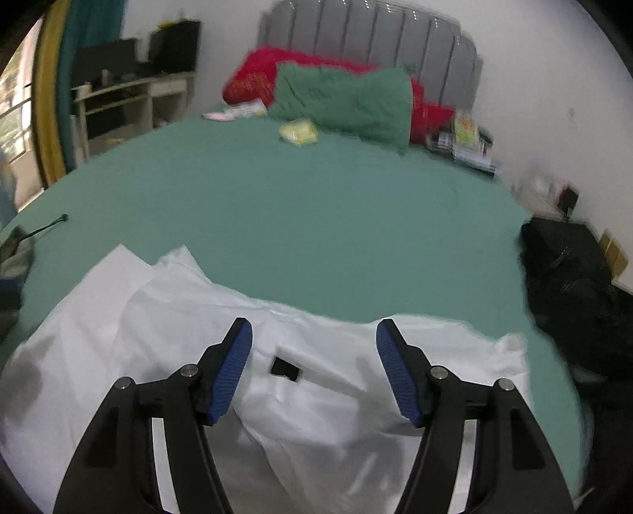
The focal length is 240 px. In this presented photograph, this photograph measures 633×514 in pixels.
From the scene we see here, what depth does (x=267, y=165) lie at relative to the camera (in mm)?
366

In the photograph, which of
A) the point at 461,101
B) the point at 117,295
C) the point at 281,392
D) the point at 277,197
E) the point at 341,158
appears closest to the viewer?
the point at 281,392

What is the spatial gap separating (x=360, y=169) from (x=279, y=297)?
0.323m

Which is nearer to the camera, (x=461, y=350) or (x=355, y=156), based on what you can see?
(x=461, y=350)

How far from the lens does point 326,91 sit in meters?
0.705

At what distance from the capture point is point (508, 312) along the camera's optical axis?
7.58 inches

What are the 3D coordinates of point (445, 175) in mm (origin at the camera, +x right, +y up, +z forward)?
(316, 210, 506)

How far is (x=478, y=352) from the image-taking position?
152mm

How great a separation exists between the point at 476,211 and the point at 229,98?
113.2cm

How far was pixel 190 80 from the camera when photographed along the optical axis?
1.221 meters

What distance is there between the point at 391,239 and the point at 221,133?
0.516 m

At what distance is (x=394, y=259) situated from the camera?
22.9 cm

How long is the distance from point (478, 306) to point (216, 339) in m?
0.227

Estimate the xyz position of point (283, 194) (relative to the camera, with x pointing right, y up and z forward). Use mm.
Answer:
(-41, 85, 296)

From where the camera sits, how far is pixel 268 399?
0.376 feet

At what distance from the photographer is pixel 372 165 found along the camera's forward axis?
1.433 feet

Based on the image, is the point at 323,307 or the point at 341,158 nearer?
the point at 323,307

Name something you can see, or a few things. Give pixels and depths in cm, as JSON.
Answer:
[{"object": "small black tag", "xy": [285, 368], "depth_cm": 13.0}, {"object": "white garment", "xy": [158, 308], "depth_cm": 14.5}]
